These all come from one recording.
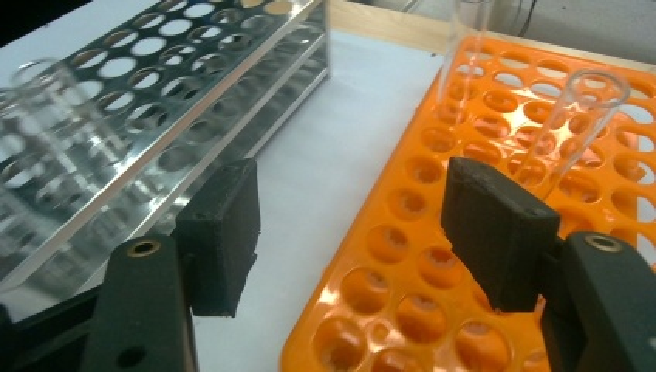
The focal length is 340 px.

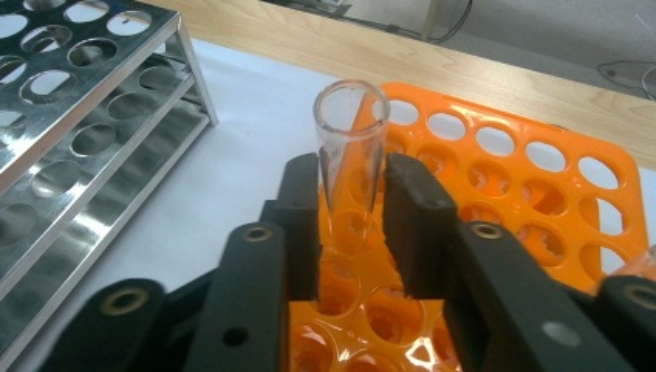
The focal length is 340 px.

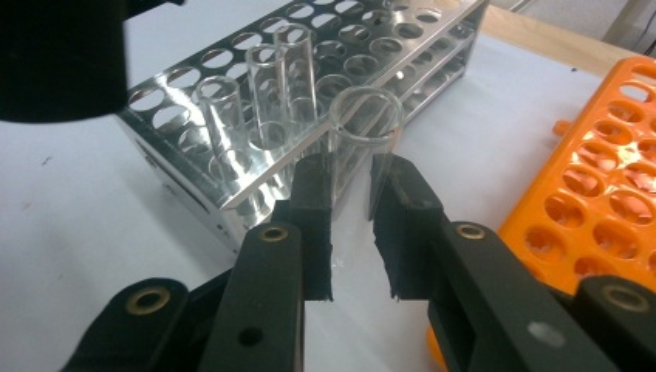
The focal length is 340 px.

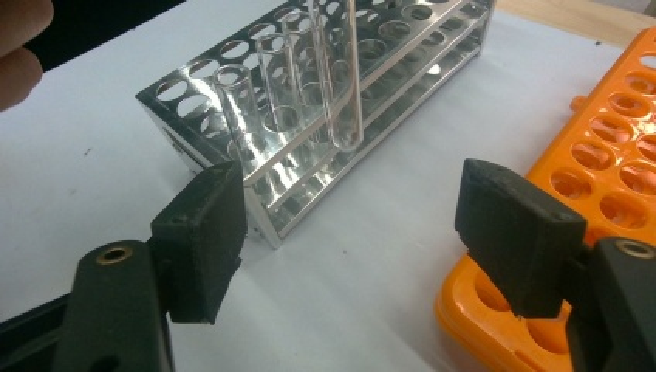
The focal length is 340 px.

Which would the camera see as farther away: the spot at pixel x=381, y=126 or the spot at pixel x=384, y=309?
the spot at pixel x=381, y=126
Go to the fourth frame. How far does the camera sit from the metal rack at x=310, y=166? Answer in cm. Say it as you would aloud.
nineteen centimetres
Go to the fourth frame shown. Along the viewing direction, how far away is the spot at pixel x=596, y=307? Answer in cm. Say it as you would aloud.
six centimetres
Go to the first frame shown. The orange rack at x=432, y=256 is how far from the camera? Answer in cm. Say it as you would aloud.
fourteen centimetres
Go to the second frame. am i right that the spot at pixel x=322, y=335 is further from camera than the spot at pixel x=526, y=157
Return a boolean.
false
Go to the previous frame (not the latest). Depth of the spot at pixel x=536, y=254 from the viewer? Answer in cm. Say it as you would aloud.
fifteen centimetres
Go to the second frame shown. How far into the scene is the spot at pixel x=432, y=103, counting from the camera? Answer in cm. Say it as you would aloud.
sixteen centimetres
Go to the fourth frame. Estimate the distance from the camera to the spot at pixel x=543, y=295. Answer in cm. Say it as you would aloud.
seven centimetres
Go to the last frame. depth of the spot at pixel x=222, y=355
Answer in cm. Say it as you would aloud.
eighteen centimetres
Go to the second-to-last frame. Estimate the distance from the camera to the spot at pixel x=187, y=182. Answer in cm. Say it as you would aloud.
fifteen centimetres
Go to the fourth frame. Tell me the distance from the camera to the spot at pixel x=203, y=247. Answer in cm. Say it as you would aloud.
seven centimetres
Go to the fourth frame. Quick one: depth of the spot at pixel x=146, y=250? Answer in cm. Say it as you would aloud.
seven centimetres
